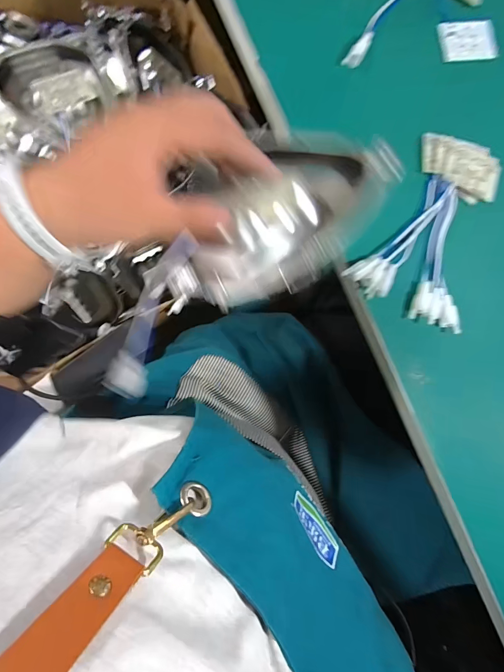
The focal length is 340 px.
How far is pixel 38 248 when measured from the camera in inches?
7.56

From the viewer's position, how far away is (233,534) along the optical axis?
199 millimetres

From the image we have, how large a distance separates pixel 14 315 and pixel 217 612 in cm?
22.5

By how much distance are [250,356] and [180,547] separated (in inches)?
12.74

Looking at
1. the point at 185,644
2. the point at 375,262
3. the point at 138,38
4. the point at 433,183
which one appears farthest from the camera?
the point at 138,38

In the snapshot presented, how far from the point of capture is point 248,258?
0.677ft

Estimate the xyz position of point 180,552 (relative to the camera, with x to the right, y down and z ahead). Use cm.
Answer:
(-4.0, 11.9, 17.2)

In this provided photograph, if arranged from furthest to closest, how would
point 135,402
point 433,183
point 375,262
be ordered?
point 135,402 > point 433,183 > point 375,262

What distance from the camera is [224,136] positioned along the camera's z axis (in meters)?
0.197

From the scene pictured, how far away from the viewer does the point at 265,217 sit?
21.4 centimetres

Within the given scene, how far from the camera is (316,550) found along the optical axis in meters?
0.264

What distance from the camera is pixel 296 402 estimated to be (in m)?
0.481

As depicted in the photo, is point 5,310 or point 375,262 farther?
point 375,262

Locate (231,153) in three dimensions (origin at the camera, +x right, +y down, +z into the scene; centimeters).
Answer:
(-1.4, -10.1, 20.0)

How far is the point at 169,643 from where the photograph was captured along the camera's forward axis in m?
0.125

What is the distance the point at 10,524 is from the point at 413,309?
1.145 feet

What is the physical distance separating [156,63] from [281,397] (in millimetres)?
560

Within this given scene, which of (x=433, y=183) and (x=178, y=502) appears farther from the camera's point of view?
(x=433, y=183)

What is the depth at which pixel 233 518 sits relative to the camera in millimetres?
209

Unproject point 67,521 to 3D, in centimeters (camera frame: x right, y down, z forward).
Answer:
(-9.5, 9.5, 15.7)

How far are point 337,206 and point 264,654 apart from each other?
255mm

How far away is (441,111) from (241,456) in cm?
66.6

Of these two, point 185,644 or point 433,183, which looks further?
point 433,183
